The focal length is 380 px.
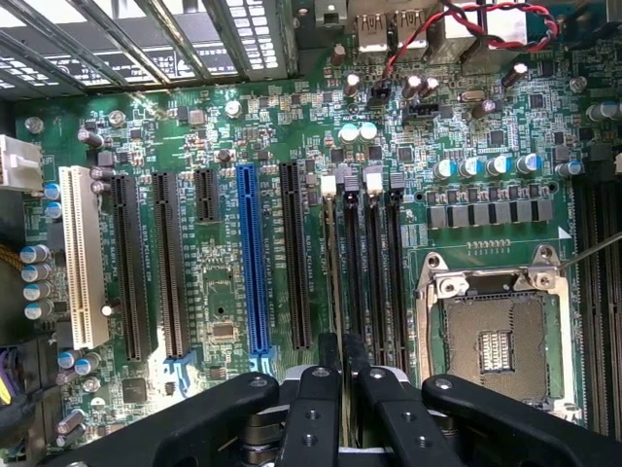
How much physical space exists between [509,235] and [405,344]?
0.075 m

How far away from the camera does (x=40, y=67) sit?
16.2 cm

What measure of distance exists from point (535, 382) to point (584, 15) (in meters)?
0.179

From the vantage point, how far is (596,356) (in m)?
0.191

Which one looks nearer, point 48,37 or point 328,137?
point 48,37

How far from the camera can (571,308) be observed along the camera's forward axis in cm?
19.1

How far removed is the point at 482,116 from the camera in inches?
7.34

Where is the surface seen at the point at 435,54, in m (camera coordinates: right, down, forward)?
(0.060, -0.087, 0.180)

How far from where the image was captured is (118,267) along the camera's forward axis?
0.609ft

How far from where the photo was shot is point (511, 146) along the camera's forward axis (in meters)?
0.190

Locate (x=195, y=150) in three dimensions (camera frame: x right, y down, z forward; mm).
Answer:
(-58, -44, 192)

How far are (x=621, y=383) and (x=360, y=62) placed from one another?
207 mm

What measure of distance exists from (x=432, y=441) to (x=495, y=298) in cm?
13.4

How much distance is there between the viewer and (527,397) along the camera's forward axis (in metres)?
0.190

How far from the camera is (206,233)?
193mm

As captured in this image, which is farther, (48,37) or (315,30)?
(315,30)

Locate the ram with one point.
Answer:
(333, 272)
